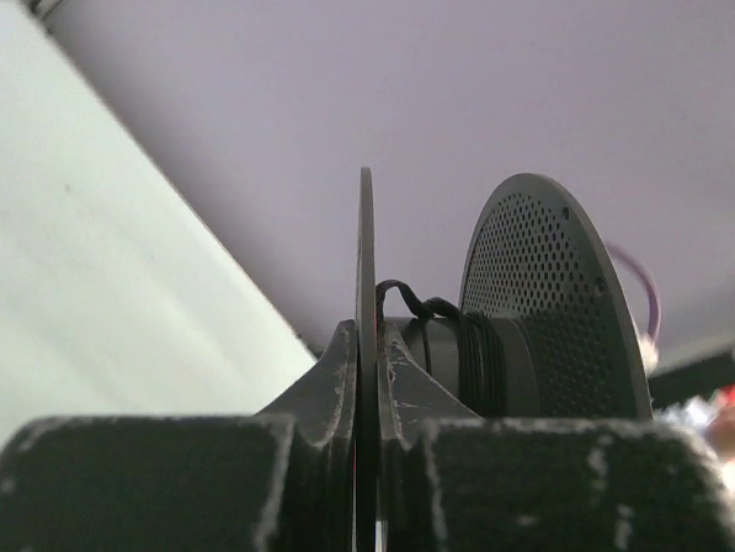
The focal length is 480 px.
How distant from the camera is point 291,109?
29.41 inches

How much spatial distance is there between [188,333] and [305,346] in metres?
0.30

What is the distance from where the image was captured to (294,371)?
2.681 feet

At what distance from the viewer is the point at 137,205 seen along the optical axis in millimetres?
665

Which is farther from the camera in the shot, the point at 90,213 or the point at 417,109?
the point at 417,109

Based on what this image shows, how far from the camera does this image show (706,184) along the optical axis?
0.74 metres

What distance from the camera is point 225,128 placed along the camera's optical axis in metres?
0.77

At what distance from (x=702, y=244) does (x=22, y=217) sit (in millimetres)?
968

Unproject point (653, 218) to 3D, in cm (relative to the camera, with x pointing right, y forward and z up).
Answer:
(47.0, 77.7, 9.4)

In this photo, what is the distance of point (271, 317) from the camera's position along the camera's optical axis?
0.82 m

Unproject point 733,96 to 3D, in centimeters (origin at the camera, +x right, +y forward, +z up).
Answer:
(52.5, 67.4, 25.7)

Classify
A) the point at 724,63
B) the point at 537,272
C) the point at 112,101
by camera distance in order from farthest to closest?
the point at 112,101 → the point at 724,63 → the point at 537,272

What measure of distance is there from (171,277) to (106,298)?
0.11 meters

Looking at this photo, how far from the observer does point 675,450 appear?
0.03 metres

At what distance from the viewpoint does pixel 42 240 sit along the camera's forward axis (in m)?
0.52

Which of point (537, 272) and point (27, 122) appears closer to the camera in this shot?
point (537, 272)

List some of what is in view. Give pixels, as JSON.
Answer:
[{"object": "thin black cable", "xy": [475, 344]}]

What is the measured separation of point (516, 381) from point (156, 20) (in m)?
0.76
